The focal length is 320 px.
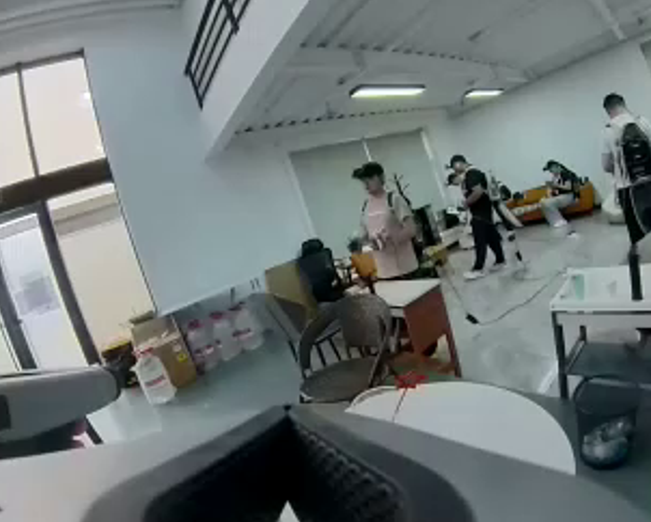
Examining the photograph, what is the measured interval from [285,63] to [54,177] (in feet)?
10.641

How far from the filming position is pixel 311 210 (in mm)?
4860

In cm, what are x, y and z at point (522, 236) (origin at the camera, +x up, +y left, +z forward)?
(41.5, -349.0, 535.0)

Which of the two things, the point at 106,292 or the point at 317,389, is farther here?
the point at 106,292

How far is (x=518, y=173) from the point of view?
575.0 cm

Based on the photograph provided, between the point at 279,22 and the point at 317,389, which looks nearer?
the point at 317,389

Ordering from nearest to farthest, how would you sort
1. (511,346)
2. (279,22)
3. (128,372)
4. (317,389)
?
(317,389), (279,22), (511,346), (128,372)

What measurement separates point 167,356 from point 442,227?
493.3 cm

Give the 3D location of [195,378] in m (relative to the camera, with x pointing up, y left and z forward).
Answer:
(-1.237, 1.339, 3.130)

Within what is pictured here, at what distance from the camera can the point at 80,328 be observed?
333.5 centimetres

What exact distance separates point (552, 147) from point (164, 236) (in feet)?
21.342

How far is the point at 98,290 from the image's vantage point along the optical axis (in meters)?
3.500

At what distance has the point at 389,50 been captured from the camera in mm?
3083

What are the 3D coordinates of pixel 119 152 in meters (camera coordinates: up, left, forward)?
(1.375, 2.583, 3.517)

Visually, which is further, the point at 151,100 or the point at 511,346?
the point at 151,100

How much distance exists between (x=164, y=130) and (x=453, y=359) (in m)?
4.179

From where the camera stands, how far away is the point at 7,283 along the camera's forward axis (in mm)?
2929

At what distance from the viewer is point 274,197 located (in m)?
4.521

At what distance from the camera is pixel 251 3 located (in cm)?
211.2

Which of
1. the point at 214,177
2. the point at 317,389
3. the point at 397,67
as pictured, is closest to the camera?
the point at 317,389

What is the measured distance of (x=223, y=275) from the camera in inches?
160.72

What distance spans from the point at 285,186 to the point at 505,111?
443.9 centimetres

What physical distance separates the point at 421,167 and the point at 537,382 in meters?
4.846
